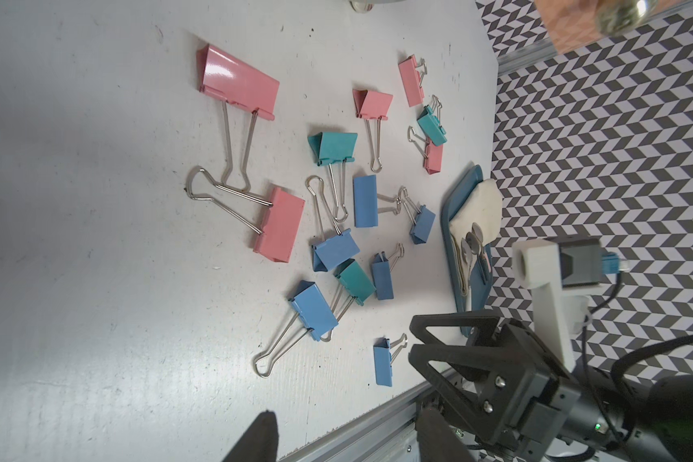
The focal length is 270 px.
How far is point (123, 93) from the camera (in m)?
0.151
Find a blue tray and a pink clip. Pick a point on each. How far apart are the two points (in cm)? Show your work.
Blue tray: pixel (473, 177), depth ≈ 59.2 cm
Pink clip: pixel (234, 84), depth ≈ 18.4 cm
Gap in the image plane ≈ 37.6 cm
Depth gap = 59.2 - 18.4 = 40.8 cm
Distance = sqrt(gap in the image plane^2 + depth gap^2) = sqrt(37.6^2 + 40.8^2) = 55.5 cm
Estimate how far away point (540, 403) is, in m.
0.180
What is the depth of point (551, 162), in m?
0.684
